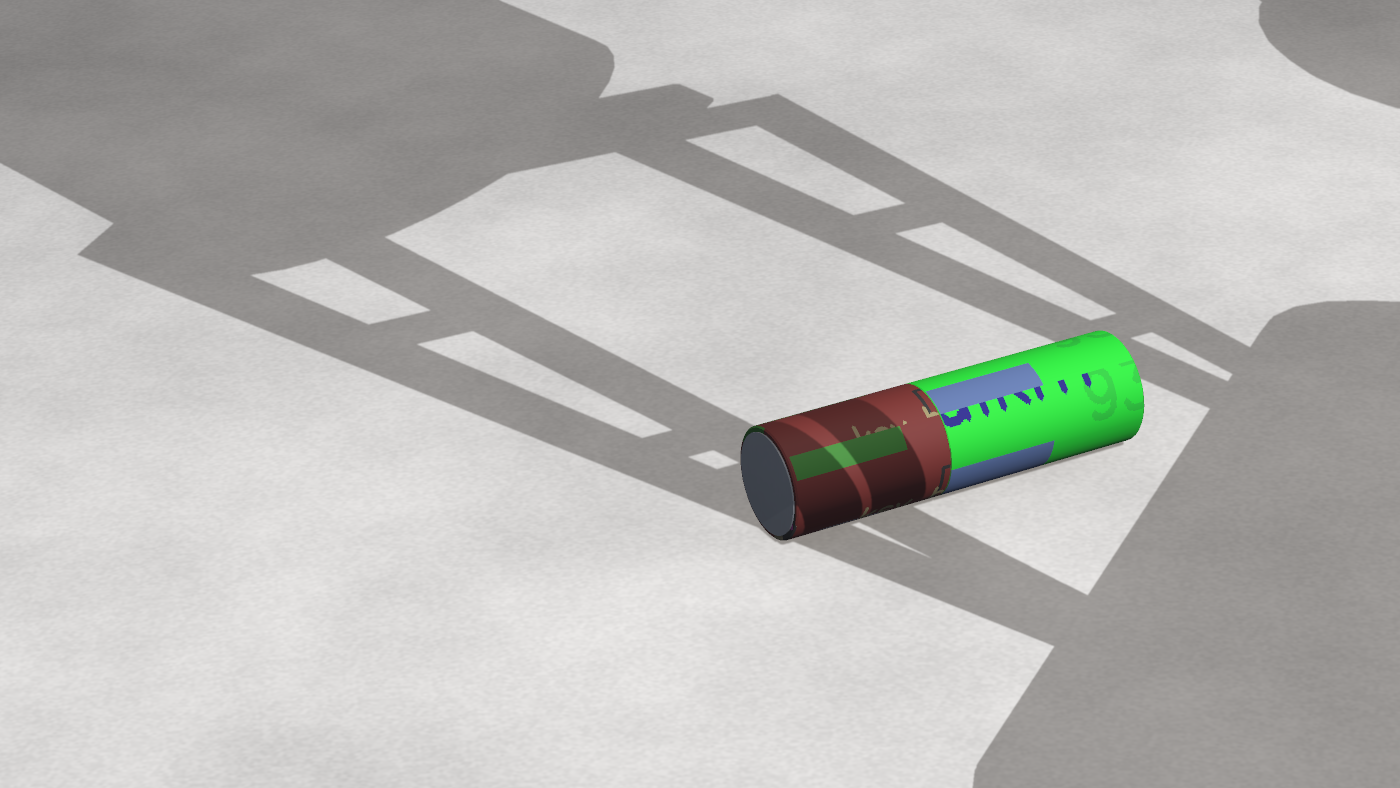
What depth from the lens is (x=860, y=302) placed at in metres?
0.49

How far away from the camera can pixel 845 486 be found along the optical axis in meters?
0.42

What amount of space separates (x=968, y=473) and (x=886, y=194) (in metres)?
0.10

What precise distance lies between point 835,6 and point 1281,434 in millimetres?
170

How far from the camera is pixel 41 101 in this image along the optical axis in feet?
1.86

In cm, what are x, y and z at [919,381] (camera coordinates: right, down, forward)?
(2.7, -0.2, 43.2)

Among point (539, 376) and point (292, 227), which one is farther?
point (292, 227)

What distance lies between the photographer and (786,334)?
18.83 inches

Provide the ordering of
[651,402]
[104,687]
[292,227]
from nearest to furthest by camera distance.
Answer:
1. [104,687]
2. [651,402]
3. [292,227]

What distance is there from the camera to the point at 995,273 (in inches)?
19.43

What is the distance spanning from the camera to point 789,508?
1.378 ft

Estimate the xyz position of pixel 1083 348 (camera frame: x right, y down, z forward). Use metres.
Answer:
(0.048, -0.006, 0.438)

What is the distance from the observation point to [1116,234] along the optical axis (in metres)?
0.50

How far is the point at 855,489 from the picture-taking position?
0.42 meters

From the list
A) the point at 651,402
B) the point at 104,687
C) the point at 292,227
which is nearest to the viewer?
the point at 104,687

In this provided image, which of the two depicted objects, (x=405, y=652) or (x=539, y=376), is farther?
(x=539, y=376)

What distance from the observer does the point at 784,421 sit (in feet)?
1.39

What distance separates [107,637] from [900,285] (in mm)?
133

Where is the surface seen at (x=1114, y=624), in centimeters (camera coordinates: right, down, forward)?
(4.8, 2.6, 40.5)

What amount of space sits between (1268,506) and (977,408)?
3.7 cm

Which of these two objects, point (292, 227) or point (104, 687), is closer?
point (104, 687)

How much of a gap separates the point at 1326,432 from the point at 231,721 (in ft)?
0.47

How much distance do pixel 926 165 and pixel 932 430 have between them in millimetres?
111
